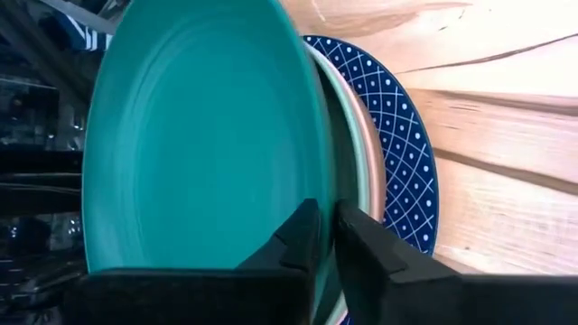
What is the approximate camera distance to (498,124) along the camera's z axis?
0.14m

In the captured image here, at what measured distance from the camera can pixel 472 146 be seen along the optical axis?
0.476 feet

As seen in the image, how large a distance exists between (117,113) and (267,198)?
13.6 cm

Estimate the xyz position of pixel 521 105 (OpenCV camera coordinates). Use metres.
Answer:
(0.105, -0.028, 0.133)

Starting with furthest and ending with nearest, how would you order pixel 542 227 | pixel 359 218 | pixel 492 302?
pixel 542 227 → pixel 359 218 → pixel 492 302

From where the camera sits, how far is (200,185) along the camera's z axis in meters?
0.17

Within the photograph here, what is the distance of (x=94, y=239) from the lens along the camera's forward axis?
0.20 meters

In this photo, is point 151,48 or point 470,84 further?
point 151,48

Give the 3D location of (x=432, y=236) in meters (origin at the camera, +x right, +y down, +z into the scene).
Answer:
(0.066, 0.033, 0.137)

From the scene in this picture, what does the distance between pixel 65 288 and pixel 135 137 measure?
172 mm

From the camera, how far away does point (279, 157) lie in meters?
0.14

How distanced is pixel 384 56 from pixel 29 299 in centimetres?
34.1

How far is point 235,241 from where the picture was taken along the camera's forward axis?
0.16 meters

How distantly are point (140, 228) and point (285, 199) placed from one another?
0.397 feet

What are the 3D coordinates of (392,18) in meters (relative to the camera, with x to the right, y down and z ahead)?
(0.060, -0.088, 0.173)

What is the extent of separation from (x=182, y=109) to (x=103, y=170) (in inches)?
3.21

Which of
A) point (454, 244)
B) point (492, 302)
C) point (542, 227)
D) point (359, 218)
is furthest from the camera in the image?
point (454, 244)

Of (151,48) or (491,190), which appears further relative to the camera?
(151,48)

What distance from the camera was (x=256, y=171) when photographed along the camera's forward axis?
151 mm

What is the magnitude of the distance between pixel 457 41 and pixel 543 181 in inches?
3.09

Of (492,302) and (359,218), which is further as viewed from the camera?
(359,218)

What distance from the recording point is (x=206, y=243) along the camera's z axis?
0.17 m

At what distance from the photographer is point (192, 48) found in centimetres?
17.0
